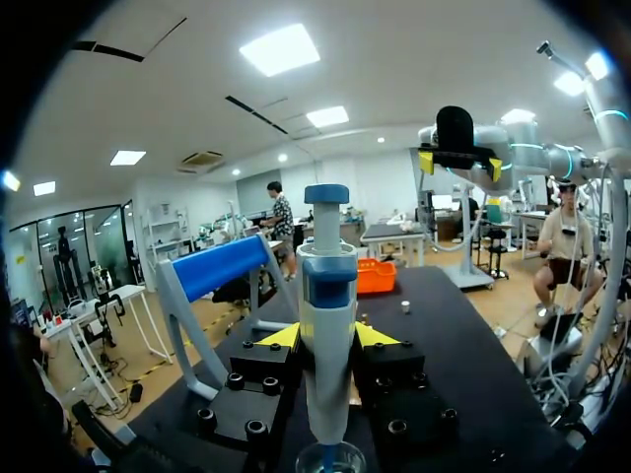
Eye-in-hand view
### Compute the depth of the smooth round pipette barrel near (326, 326) in camera coordinates.
Options: 9 cm | 34 cm | 17 cm
9 cm

### Length of the straight line joining the smooth round pipette barrel near (326, 326) and the spot at pixel (411, 214)?
Options: 1054 cm | 561 cm
561 cm

### Which object lies further away from the lens, the spot at pixel (411, 214) or the spot at pixel (314, 380)?
Options: the spot at pixel (411, 214) | the spot at pixel (314, 380)
the spot at pixel (411, 214)

### need distance the spot at pixel (333, 145) to the spot at pixel (252, 180)
Options: 986 cm | 537 cm | 292 cm | 159 cm
292 cm

